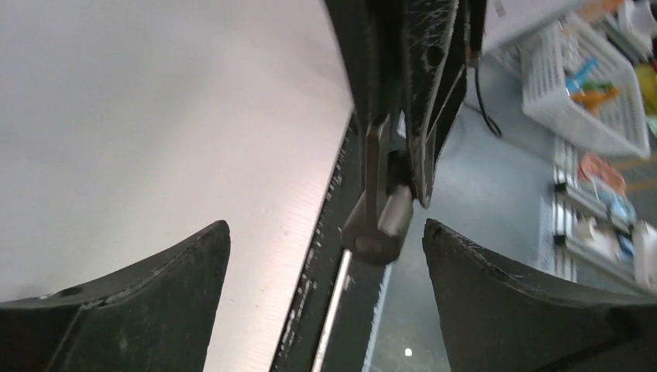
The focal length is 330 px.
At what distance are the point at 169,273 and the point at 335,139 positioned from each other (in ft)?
1.389

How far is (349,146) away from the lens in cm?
50.8

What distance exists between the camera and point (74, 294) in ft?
0.235

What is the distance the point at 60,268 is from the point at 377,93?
0.354 metres

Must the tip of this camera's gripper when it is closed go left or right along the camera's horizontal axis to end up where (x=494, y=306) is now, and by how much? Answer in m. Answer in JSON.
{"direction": "right", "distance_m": 0.043}

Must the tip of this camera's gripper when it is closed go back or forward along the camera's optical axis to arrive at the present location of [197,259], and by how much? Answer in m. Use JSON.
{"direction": "back", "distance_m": 0.039}

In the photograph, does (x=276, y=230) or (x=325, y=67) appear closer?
(x=276, y=230)

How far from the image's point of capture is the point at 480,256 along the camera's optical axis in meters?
0.099

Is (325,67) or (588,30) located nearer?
(325,67)

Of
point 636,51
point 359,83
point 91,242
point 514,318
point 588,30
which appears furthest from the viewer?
point 636,51

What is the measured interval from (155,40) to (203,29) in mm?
65

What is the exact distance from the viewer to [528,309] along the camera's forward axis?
7.0 cm

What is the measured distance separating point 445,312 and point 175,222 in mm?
339

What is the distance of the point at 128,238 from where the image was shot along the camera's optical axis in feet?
1.165

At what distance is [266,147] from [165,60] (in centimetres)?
16.4

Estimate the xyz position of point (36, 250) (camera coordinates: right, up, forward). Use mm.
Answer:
(-284, -61, 319)

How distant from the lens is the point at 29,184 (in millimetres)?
327

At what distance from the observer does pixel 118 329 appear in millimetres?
70

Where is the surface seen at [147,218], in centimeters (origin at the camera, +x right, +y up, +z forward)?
(-20.3, -3.4, 36.7)

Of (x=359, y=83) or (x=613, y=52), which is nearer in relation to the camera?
(x=359, y=83)

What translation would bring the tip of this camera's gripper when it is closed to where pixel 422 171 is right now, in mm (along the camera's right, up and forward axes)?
(49, 26, 23)

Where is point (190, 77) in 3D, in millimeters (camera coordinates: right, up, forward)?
(-178, 141, 423)

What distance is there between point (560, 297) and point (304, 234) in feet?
1.286

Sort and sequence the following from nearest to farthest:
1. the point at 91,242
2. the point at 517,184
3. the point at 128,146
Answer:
1. the point at 91,242
2. the point at 128,146
3. the point at 517,184

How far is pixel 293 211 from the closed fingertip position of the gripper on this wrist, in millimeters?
300

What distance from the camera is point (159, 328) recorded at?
86mm

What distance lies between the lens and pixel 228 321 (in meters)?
0.381
